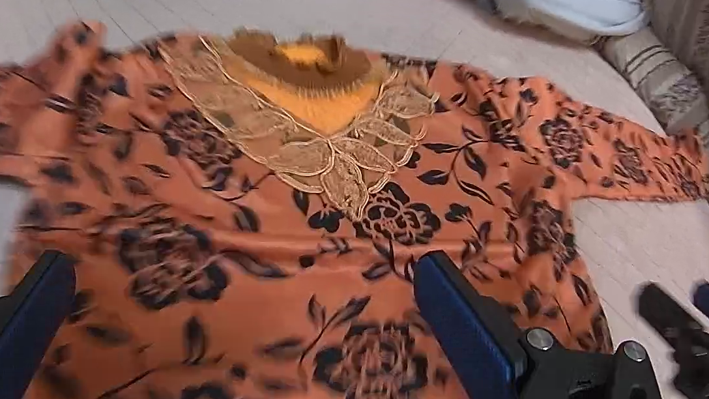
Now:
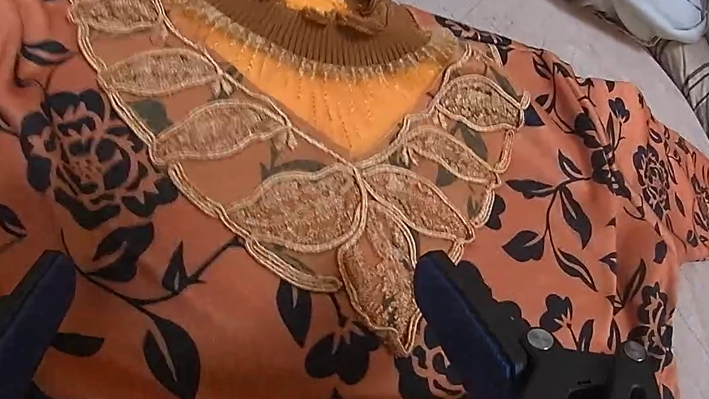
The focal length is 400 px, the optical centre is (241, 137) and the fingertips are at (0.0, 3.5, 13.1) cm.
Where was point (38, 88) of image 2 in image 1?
[163, 109]
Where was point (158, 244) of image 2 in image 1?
[235, 174]
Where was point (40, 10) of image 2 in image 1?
[152, 67]
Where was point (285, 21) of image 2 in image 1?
[288, 68]
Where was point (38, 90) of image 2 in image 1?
[163, 110]
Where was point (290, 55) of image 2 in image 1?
[292, 86]
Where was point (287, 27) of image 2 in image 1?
[289, 71]
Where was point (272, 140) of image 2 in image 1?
[285, 128]
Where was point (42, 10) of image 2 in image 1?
[153, 67]
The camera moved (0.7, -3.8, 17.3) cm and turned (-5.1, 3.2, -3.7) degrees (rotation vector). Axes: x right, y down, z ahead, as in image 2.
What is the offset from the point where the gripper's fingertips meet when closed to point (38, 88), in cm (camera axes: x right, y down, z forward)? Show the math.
Same point in image 1: (163, 109)
Lens distortion: too large to triangulate
Depth ≈ 16.4 cm
Right of the camera ≈ -9.2 cm
Down from the camera ≈ -2.2 cm
Offset = (right, down, depth) - fingertips = (-9.2, -2.2, 16.4) - (0.0, 3.5, 13.1) = (-9.2, -5.7, 3.3) cm
Would the fingertips close on that exact spot? no
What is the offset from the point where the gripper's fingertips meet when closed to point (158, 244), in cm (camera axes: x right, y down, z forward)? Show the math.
Same point in image 1: (235, 174)
Lens distortion: small
With the camera's turn undone = (235, 174) rotated by (5.1, -3.2, 3.7) degrees = (211, 137)
Parallax in y = 137 - 244 = -107 px
Pixels from centre = 137 - 137 = 0 px
Depth = (focal length · move down - pixels from centre · move ahead) / parallax = (400 · (-3.8) - 0 · 17.3) / (-107) = (-1520 - 0) / (-107) = -1520 / (-107) = 14.2 cm
Right of the camera ≈ -3.1 cm
Down from the camera ≈ 4.0 cm
Offset = (right, down, depth) - fingertips = (-3.1, 4.0, 14.2) - (0.0, 3.5, 13.1) = (-3.1, 0.5, 1.1) cm
Would the fingertips close on that exact spot? maybe
